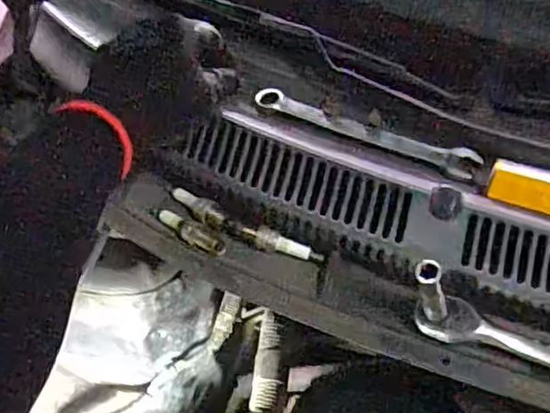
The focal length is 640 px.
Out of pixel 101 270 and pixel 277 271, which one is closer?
pixel 277 271

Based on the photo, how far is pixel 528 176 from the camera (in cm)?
44.7

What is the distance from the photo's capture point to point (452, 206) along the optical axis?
43.1 cm

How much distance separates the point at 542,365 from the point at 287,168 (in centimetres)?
21.5

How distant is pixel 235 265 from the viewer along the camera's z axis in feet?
1.545

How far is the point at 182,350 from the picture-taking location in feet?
2.027

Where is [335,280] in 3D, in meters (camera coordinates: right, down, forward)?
(0.044, 0.054, 0.459)

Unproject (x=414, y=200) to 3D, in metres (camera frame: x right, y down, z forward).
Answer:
(0.095, -0.004, 0.436)

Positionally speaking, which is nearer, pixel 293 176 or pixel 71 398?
pixel 293 176

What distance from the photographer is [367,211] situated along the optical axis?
44.0 cm

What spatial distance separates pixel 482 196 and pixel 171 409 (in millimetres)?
409

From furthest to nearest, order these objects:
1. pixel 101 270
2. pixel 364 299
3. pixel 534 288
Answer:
pixel 101 270
pixel 364 299
pixel 534 288

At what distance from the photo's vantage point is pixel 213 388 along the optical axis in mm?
747

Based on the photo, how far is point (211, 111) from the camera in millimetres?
476

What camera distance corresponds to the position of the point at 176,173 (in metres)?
0.490

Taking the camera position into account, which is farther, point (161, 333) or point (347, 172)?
point (161, 333)

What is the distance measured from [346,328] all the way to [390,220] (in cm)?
8.2

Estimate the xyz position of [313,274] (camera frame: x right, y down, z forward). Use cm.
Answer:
(2.8, 5.0, 46.7)

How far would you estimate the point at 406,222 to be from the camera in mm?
433

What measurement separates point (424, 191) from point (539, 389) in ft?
0.488

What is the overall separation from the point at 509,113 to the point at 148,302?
33.9cm

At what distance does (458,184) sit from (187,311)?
0.287 meters

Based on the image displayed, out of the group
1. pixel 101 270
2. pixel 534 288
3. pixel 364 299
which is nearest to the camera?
pixel 534 288
